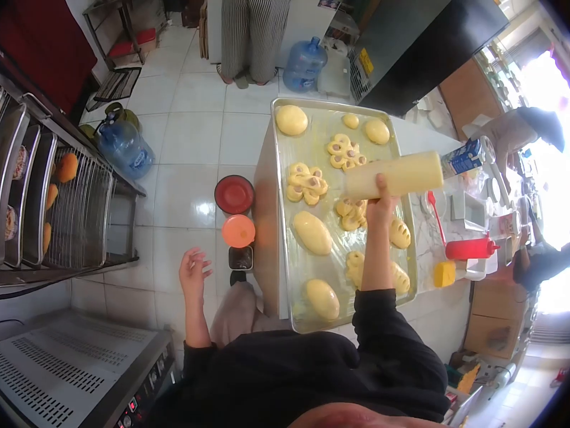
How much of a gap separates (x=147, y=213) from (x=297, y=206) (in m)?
1.04

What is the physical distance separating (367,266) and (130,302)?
1.33m

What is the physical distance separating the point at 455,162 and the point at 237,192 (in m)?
1.01

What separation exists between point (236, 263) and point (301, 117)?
85.3 cm

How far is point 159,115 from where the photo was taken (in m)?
1.20

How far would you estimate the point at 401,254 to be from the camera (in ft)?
1.85

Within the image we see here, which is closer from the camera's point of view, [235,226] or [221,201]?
[235,226]

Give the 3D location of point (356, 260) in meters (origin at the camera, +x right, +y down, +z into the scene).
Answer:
(0.178, 0.116, 0.520)

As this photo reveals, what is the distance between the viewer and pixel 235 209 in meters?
1.15

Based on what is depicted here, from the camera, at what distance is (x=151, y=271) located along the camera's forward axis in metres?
1.08

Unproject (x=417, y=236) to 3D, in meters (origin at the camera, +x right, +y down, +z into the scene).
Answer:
(0.416, 0.072, 0.593)

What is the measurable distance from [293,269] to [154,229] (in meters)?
1.03

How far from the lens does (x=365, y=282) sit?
420mm

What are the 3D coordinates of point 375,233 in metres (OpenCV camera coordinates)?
(0.175, 0.037, 0.395)

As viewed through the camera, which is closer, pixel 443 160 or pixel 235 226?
pixel 443 160

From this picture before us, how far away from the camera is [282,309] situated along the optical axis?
0.47m

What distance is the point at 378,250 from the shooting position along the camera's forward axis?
0.40 metres

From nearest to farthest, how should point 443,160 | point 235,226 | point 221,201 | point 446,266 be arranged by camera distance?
point 446,266, point 443,160, point 235,226, point 221,201

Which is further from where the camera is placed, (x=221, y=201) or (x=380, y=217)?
(x=221, y=201)

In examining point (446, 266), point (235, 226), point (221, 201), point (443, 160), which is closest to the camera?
point (446, 266)

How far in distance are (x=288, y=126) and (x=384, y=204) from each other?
0.994ft

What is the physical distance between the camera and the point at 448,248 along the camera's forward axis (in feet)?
2.06

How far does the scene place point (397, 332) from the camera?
284mm
